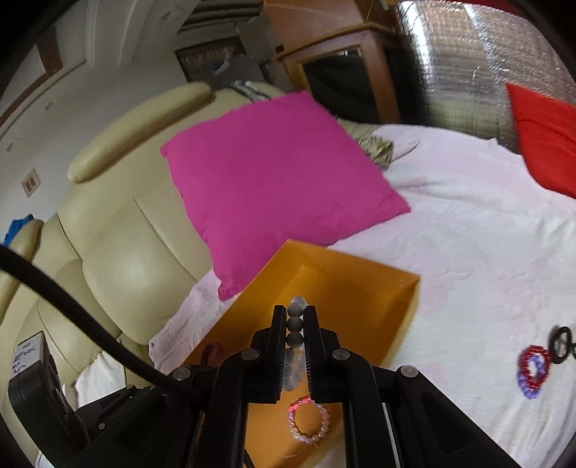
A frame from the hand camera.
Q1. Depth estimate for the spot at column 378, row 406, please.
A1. 5.0 centimeters

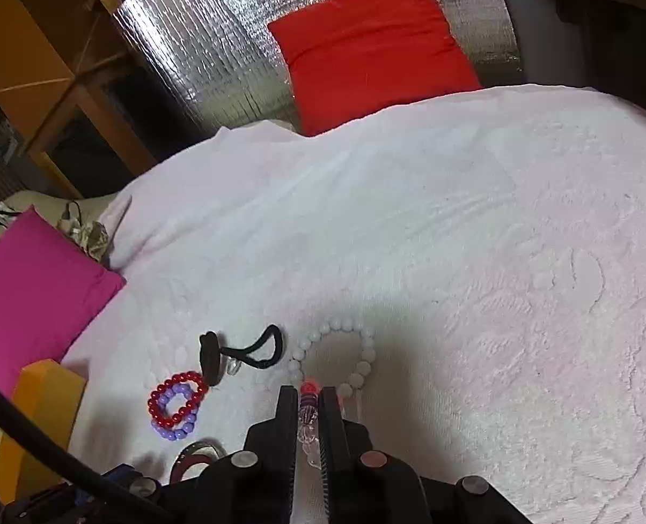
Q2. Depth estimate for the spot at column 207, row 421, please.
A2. 23.4 centimeters

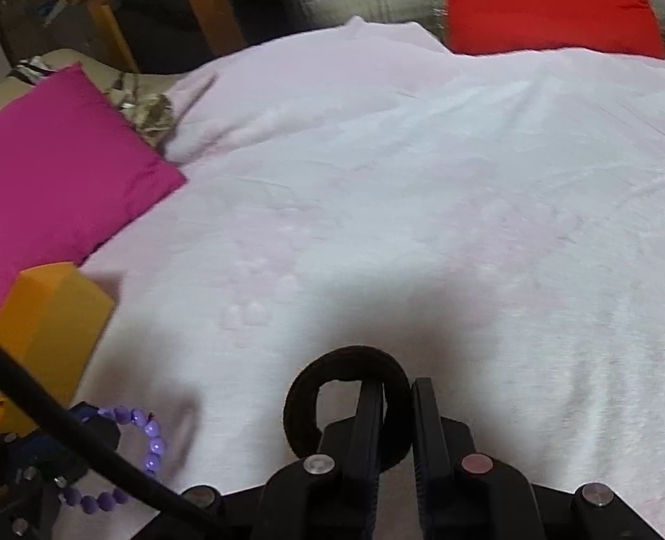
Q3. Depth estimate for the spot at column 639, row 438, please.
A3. 11.8 centimeters

